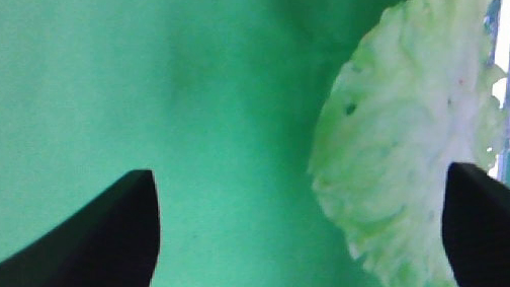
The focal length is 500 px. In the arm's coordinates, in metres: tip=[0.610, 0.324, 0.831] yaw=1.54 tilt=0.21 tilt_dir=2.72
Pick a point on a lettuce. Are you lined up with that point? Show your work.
Lettuce: at (409, 110)
Going straight down, the gripper lands at: (275, 103)
Error right in the image: about 0.038 m
Error up in the image: about 0.014 m
Image right, in the arm's axes = (cos(yaw), sin(yaw)) = (cos(1.54), sin(1.54)) = (0.031, 1.000)
Image up, in the arm's axes = (-sin(yaw), cos(yaw)) = (-1.000, 0.031)
Move = error right * image right + error up * image up = 0.038 * (0.031, 1.000) + 0.014 * (-1.000, 0.031) = (-0.013, 0.038) m
Target = tip + move = (0.610, 0.324) + (-0.013, 0.038) = (0.597, 0.362) m
Length of the move = sqrt((-0.013)^2 + 0.038^2) = 0.040 m
Lined up (within 0.02 m)? 0.040 >= 0.02, so no
